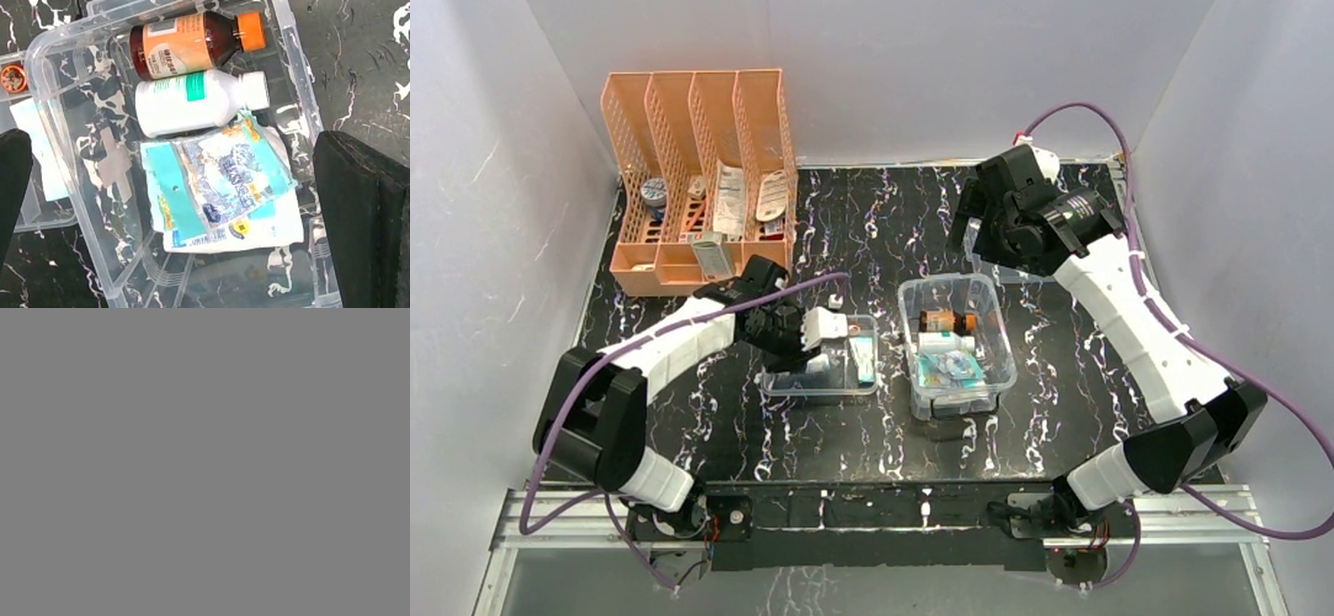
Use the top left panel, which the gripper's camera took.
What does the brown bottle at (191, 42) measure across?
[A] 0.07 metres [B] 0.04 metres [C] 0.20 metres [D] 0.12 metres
B
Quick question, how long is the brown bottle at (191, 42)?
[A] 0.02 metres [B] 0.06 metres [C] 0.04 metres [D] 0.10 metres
D
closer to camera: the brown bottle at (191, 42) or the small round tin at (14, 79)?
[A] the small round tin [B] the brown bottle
B
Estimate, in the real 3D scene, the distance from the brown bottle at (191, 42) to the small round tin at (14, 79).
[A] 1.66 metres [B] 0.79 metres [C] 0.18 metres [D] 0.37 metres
C
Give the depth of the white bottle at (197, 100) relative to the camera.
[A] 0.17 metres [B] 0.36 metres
B
